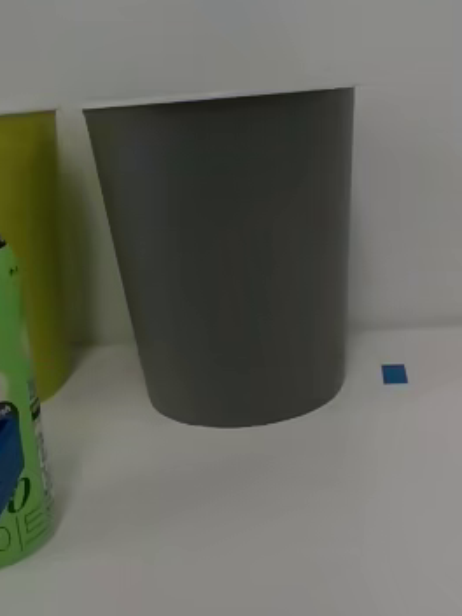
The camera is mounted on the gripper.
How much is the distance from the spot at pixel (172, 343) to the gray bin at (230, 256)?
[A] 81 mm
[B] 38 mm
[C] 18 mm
[A] 81 mm
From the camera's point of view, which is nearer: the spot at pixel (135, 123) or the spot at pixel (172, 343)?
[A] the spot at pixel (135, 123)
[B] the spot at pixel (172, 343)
[A] the spot at pixel (135, 123)
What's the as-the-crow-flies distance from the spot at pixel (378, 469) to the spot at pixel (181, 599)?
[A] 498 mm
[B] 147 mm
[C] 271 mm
[B] 147 mm
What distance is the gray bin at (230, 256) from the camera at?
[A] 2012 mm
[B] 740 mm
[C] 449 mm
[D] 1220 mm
[C] 449 mm
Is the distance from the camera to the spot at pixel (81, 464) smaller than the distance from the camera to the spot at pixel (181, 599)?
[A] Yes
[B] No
[B] No
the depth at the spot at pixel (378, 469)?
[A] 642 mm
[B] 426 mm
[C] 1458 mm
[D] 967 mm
[B] 426 mm
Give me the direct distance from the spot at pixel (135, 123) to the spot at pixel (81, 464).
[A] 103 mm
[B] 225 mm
[B] 225 mm
